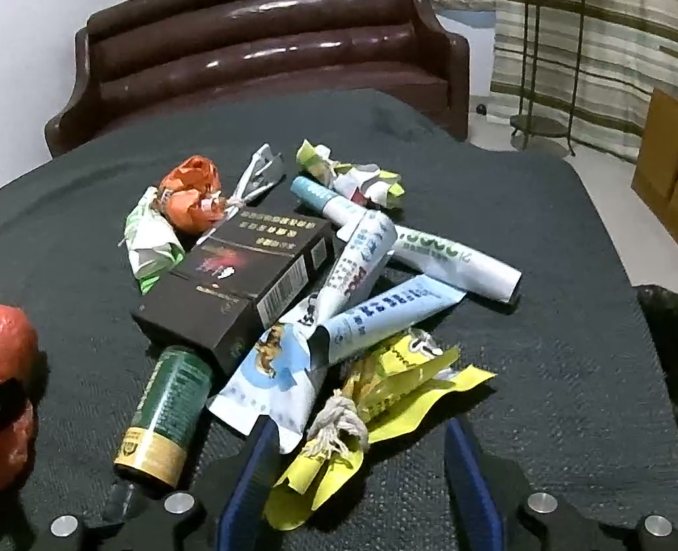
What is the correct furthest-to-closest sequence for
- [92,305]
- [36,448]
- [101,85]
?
1. [101,85]
2. [92,305]
3. [36,448]

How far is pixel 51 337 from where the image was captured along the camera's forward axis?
19.0cm

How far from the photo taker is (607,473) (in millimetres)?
99

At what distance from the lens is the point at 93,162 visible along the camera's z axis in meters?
0.464

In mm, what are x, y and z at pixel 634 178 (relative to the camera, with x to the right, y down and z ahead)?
(1231, -456, 1360)

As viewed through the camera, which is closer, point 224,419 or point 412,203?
point 224,419

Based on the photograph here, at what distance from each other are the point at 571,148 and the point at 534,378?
6.655 feet

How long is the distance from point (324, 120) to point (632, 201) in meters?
1.497

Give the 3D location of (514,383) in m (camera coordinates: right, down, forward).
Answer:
(0.064, 0.038, 0.134)

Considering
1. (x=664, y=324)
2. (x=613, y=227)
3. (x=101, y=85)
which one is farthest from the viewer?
(x=101, y=85)

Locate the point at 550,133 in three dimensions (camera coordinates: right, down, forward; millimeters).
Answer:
(938, -672, 1591)

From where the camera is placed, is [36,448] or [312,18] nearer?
[36,448]

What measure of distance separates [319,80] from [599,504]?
1847mm

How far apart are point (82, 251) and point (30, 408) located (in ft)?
0.480

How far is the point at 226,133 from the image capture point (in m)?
0.447

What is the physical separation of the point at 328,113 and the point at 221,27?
1.760 meters

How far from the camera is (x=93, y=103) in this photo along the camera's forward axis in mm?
1649

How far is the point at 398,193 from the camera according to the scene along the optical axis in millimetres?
221

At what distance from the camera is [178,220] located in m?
0.221

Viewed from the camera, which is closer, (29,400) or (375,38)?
(29,400)

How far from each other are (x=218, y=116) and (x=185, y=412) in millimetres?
485

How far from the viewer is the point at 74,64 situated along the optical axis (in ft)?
5.445

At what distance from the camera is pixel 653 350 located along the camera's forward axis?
0.441 ft
